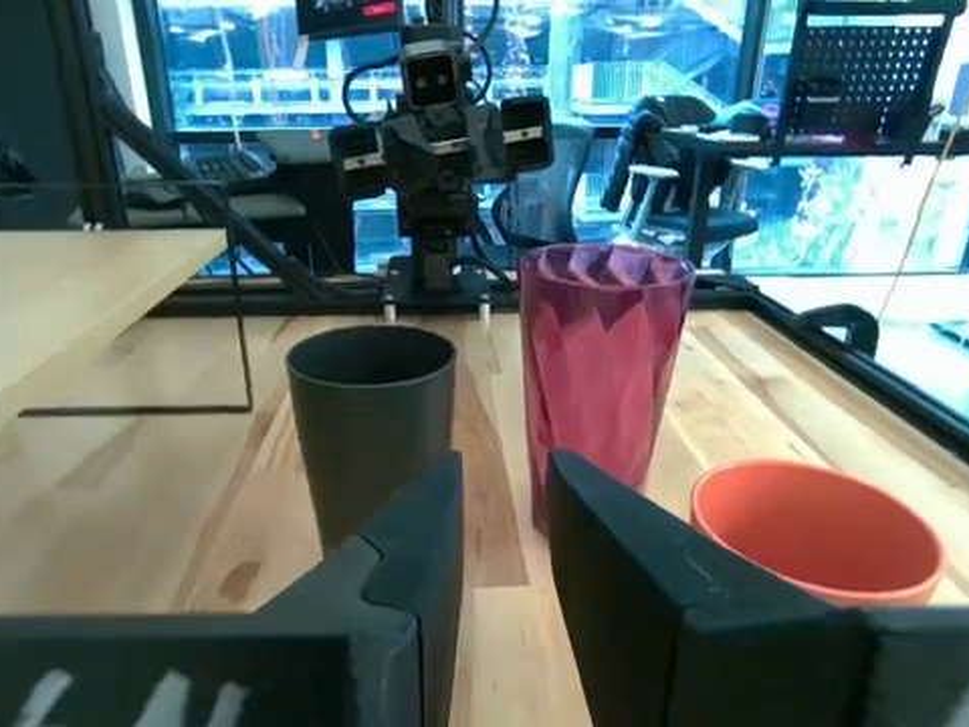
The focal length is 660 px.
Question: What lateral correction lines the TCP up with the black cup at column 394, row 425? Use inches.
Answer: left 1.3 in

Question: how far r the fingers from the orange cup at column 812, row 524
Use inches.
Answer: about 8.0 in

Question: How far forward until the jaws are level with the black cup at column 394, row 425? Use inches.
Answer: about 5.7 in

